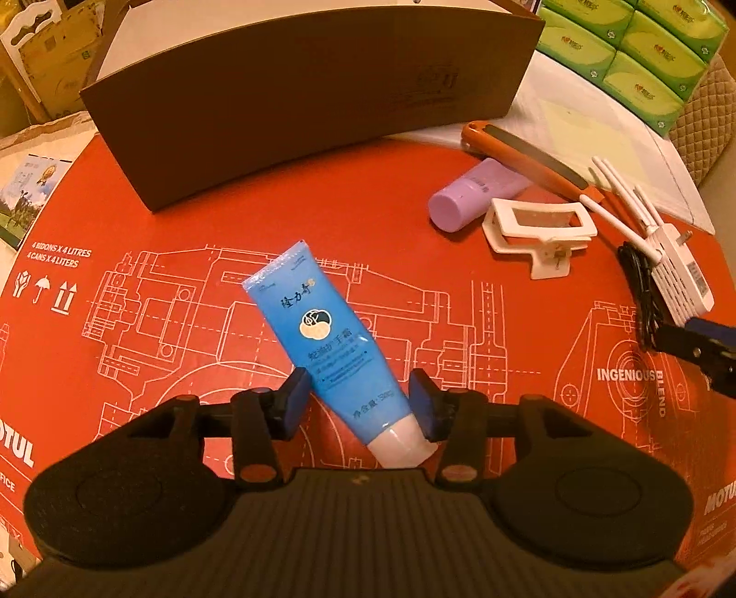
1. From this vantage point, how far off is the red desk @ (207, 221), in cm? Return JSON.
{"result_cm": 22.2}
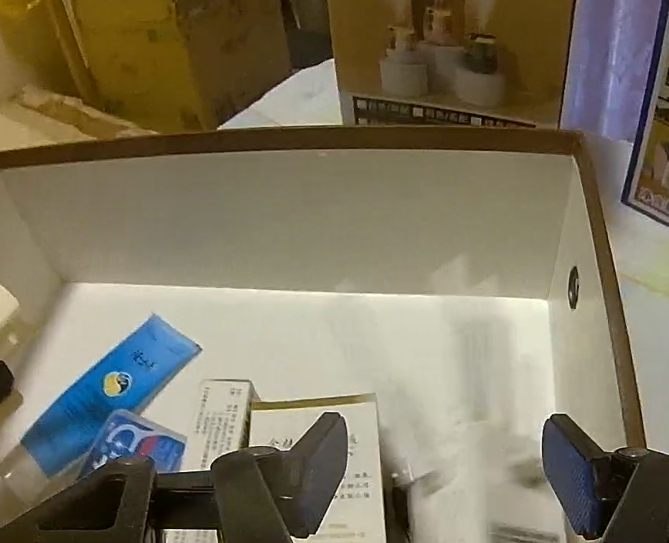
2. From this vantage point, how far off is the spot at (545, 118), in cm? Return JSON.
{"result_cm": 28.5}
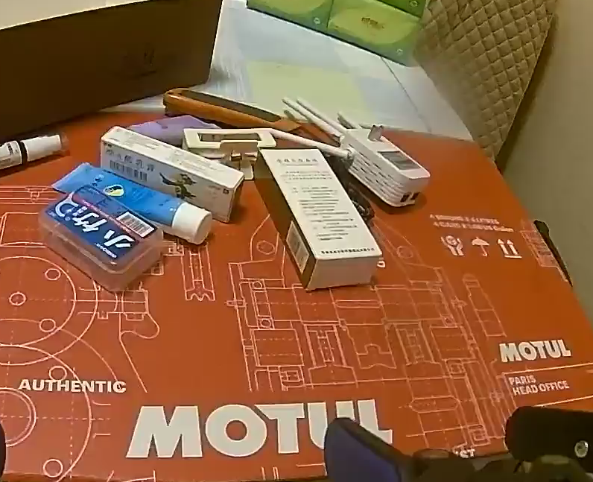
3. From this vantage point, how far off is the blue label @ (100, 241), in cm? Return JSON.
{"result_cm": 37.4}
